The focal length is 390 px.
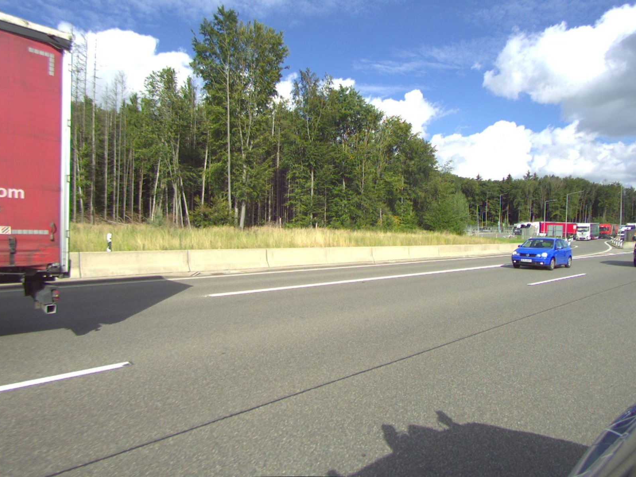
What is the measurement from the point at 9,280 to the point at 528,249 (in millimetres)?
19175

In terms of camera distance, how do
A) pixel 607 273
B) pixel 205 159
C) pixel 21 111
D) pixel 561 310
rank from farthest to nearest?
pixel 205 159 > pixel 607 273 > pixel 561 310 > pixel 21 111

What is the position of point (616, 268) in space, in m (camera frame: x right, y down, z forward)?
(13.42, 1.31, 18.38)

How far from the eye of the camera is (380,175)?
234ft

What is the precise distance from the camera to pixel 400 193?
238 feet

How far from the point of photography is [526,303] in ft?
28.7

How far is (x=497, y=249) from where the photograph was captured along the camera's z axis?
108 ft

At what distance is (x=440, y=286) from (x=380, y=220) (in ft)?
187

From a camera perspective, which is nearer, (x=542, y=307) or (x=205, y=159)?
(x=542, y=307)

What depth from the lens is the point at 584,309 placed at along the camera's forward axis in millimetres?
8183

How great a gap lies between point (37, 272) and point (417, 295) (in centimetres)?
769

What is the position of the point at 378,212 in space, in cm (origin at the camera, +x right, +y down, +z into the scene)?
(958, -393, 6312)

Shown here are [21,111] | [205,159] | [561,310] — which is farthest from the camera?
[205,159]

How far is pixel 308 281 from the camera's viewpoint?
12.2m

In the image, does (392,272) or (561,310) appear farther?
(392,272)

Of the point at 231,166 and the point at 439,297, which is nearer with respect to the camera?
the point at 439,297

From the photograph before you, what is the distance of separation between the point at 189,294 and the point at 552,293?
9.02 metres

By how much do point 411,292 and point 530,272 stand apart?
336 inches

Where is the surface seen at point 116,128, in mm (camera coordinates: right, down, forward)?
(-2774, -1464, 5307)

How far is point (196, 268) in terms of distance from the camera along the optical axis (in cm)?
1420

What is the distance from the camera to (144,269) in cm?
1300

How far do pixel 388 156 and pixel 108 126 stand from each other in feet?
235

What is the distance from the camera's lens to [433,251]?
25636 mm
